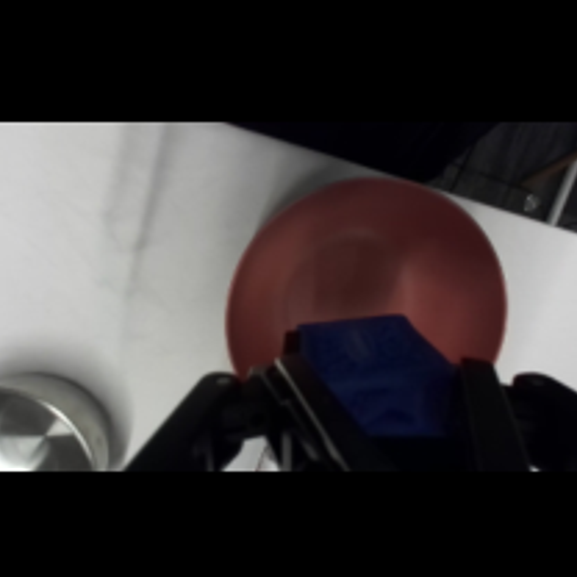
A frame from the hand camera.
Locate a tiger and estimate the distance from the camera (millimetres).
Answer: I can't find the tiger in this picture.
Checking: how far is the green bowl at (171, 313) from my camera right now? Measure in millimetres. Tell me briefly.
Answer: I can't see the green bowl here.
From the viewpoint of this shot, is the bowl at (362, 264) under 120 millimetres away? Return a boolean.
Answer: false
